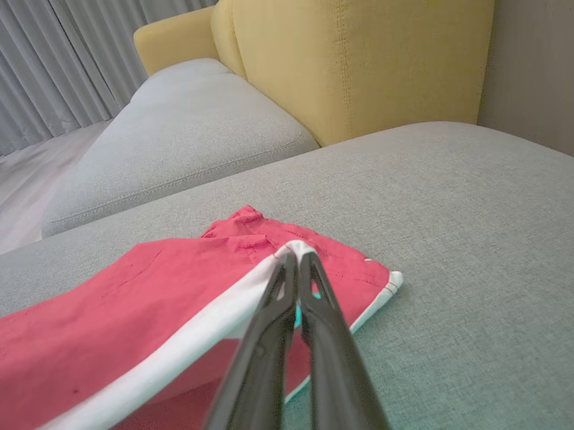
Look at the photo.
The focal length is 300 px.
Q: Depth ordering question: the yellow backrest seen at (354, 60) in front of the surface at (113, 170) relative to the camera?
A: Yes
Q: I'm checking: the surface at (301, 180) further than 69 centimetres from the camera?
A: No
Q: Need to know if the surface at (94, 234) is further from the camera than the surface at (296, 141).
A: No
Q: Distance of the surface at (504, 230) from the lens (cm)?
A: About 20.6 centimetres
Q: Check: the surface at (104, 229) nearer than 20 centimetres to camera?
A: No
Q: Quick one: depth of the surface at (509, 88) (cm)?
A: About 52.1 centimetres
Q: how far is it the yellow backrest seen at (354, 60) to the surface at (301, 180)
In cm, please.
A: About 27.4 centimetres
